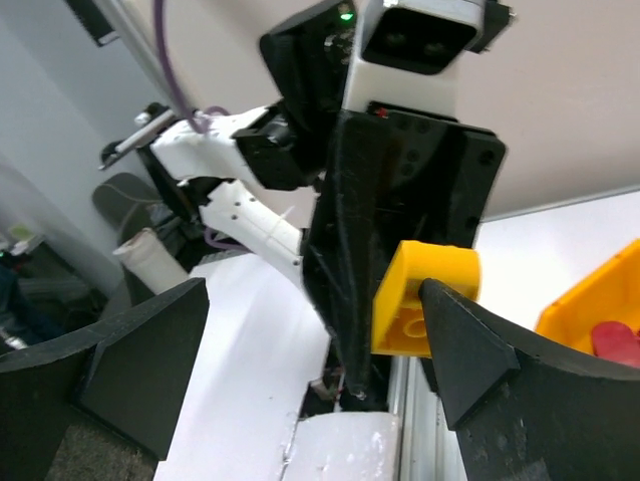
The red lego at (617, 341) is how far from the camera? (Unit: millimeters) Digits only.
390

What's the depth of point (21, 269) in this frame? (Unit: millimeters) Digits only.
2357

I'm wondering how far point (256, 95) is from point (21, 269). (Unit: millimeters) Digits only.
2398

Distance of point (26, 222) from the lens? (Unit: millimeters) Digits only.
2475

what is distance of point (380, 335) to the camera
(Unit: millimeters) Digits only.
163

